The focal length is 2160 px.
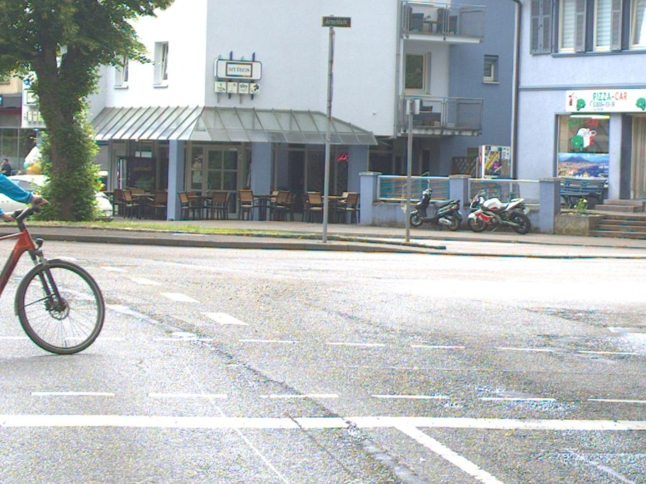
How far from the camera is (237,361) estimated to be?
1617cm

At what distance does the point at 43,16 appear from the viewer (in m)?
44.2

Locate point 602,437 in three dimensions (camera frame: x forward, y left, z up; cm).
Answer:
(1222, -158, -110)

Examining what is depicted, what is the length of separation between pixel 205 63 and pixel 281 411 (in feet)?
170

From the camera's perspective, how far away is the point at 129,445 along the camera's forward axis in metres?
11.3

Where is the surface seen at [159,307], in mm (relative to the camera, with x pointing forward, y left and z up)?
(21835, 1640, -652)

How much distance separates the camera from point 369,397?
14.0 metres

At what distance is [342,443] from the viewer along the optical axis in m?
11.7

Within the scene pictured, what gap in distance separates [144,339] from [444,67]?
50.9m

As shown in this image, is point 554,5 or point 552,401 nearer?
point 552,401

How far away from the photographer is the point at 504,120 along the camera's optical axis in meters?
68.9

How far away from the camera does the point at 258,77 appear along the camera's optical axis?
6383cm

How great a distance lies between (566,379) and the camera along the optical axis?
1558cm

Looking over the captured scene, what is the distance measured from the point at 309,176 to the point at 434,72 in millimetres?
6593

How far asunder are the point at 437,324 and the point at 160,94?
4727cm

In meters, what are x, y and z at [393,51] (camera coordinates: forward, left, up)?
(65.63, -2.16, 5.76)

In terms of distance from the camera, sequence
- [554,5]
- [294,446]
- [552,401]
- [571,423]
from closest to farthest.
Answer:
1. [294,446]
2. [571,423]
3. [552,401]
4. [554,5]

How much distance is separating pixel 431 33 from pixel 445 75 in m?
2.57

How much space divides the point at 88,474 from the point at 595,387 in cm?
559

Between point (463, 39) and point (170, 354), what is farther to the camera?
point (463, 39)

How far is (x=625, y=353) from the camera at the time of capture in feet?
59.7

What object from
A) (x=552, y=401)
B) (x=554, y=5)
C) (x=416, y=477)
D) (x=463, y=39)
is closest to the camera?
(x=416, y=477)
